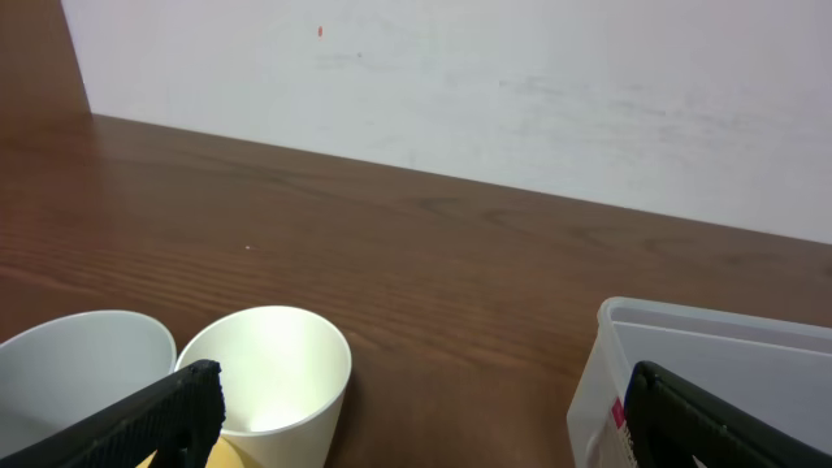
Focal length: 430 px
I need the distance from the fingertips to the white cup at [278, 349]. No need to be exact.
Answer: about 0.17 meters
can u tell if the container at [758, 359] is left or right of gripper
Answer: right
Tell me the along-axis distance from the gripper's tips to the container at [758, 359]. No need to be exact.
Answer: about 0.14 meters
